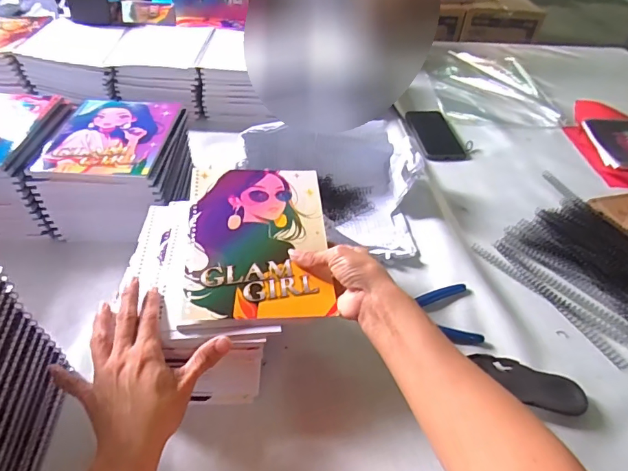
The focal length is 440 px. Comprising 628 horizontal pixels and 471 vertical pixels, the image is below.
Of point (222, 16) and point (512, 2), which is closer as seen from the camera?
point (222, 16)

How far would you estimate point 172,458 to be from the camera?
0.409m

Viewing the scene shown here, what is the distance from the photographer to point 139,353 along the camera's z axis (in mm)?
366

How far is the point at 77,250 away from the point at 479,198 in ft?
2.028

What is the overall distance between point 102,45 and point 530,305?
0.856 meters

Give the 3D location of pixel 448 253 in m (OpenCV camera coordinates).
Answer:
(0.188, 0.026, 0.620)

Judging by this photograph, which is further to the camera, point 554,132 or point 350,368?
point 554,132

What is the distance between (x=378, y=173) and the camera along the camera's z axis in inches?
28.84

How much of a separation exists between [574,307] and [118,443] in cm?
53.1

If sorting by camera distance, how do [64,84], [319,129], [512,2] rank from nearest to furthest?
[319,129] < [64,84] < [512,2]

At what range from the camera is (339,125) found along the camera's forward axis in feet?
2.336

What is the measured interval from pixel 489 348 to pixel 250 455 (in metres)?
0.290

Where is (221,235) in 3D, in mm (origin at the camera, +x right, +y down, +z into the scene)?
(-97, 0, 463)

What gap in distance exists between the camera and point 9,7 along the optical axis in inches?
41.71

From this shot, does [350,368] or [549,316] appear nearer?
[350,368]

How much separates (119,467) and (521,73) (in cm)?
117.1

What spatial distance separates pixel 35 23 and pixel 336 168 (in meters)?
0.681

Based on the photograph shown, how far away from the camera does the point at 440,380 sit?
0.338 meters

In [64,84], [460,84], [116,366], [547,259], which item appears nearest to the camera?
[116,366]

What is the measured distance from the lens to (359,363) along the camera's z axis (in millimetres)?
495

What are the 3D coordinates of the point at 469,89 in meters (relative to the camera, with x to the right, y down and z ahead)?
(0.380, -0.356, 1.079)

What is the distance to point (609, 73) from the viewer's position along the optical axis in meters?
1.184

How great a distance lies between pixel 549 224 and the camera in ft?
2.172
